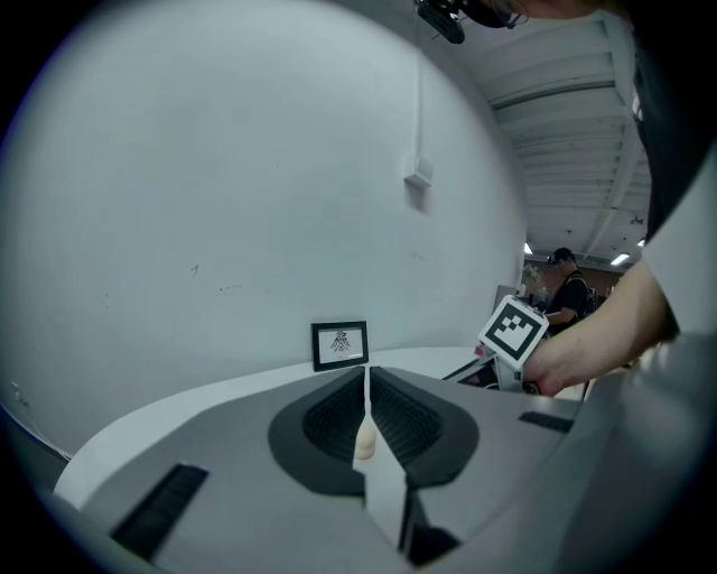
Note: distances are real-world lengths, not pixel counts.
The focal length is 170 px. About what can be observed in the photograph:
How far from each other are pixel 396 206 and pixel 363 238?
148 millimetres

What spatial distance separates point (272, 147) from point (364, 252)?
13.00 inches

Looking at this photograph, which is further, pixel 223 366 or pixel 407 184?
pixel 407 184

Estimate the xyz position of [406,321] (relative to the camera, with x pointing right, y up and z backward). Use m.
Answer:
(0.153, -0.120, -0.562)

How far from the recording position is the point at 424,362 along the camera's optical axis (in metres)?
0.478

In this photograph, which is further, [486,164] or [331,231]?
[486,164]

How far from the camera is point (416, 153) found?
41.5 centimetres

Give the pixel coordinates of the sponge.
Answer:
(365,440)

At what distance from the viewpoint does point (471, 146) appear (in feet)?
2.086

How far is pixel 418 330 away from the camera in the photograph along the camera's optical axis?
60.6cm

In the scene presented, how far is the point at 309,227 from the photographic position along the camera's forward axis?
35.6 cm

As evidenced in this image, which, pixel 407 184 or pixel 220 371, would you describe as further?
pixel 407 184

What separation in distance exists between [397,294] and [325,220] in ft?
0.995

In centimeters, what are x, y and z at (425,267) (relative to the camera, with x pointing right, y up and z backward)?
(22.3, 6.6, -56.9)

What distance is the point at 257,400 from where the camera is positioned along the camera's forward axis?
0.206 ft

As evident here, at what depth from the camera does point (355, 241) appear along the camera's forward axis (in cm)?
41.8

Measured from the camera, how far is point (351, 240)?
1.352 feet

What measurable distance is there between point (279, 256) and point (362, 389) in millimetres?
323
